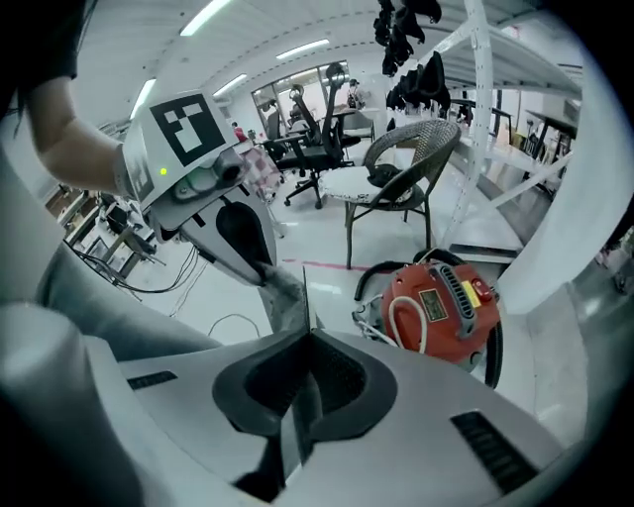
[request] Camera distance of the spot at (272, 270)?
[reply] Approximately 16.9 cm.
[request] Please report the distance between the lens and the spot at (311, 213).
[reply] Approximately 128.0 cm.
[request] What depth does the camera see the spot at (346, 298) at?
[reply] Approximately 72.6 cm.
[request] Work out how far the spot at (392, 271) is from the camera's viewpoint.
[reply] Approximately 75.4 cm.
